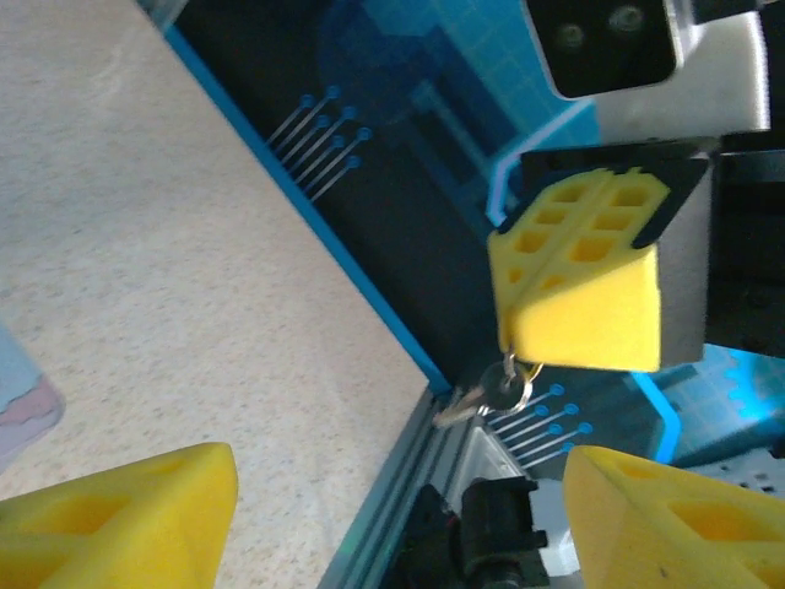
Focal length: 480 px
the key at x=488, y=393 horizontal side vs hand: right
